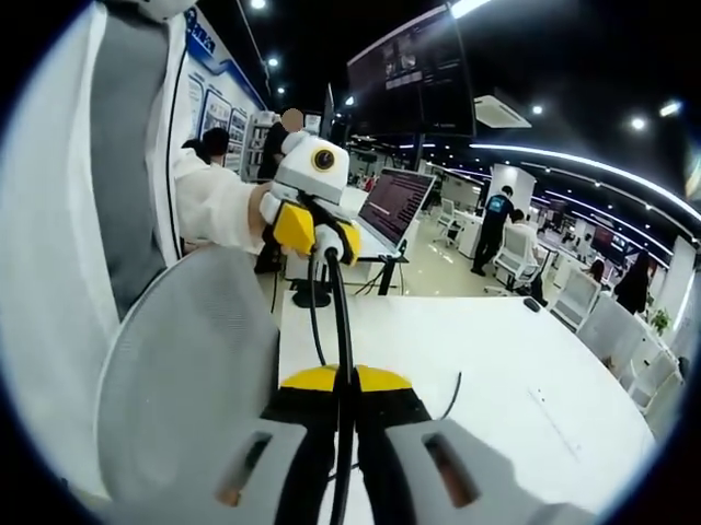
- Find the distance between the surface at <264, 83> and the camera. Round it.
- 127 inches
- In this image, which is closer: the surface at <521, 363> or the surface at <337, 174>?
- the surface at <337, 174>
- the depth at the surface at <445, 333>? Round it.
- 23 inches
- Estimate the true distance between the surface at <445, 333> and the surface at <337, 174>. Round it.
- 21 inches
- Work out which of the surface at <299, 181> and the surface at <262, 388> is closer to the camera.
- the surface at <299, 181>
- What's the length of the vector from the surface at <521, 363> to the surface at <246, 91>? Round it.
- 187 inches
- Checking: how far is the surface at <246, 91> from my camera right now? Round it.
- 115 inches
